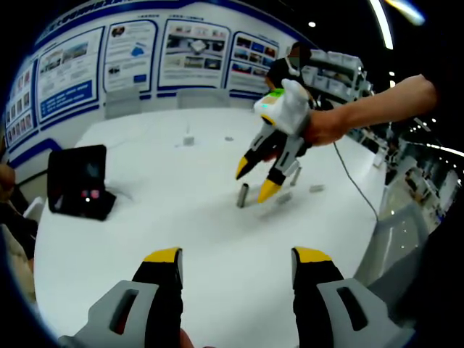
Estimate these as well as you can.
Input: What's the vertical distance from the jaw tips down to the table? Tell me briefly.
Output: I'd estimate 12 centimetres.
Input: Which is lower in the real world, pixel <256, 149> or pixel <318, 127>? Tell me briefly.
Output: It's pixel <256, 149>.
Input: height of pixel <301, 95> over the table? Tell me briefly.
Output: It's 24 centimetres up.
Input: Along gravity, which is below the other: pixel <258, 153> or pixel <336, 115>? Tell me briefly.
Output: Pixel <258, 153> is lower.
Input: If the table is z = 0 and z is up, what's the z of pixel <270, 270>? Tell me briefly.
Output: It's 0 centimetres up.
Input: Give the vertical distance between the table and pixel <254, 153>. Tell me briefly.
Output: Its height is 11 centimetres.
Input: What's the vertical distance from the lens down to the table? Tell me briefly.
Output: It's 23 centimetres up.
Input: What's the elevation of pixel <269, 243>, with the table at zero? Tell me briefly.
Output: Its height is 0 centimetres.
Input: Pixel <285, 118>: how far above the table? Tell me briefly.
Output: It's 20 centimetres up.
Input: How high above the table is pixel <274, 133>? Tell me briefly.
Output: Its height is 16 centimetres.
